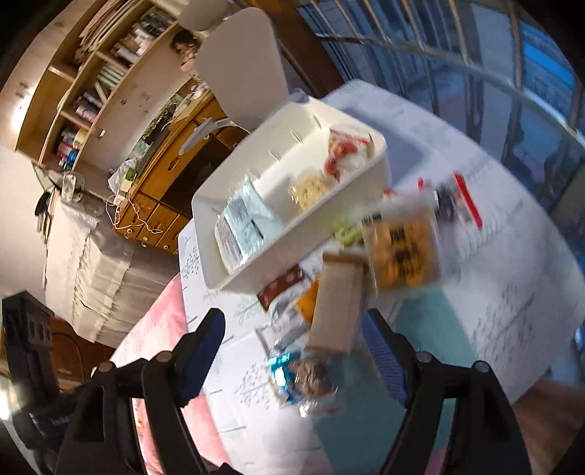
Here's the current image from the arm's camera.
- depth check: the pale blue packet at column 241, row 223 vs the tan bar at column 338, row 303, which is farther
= pale blue packet
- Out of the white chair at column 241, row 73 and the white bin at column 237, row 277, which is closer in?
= white bin
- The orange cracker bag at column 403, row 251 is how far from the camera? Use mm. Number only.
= 216
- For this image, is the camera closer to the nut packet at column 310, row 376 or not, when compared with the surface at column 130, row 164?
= yep
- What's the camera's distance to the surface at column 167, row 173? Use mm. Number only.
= 1010
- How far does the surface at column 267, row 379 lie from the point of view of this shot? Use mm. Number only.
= 309
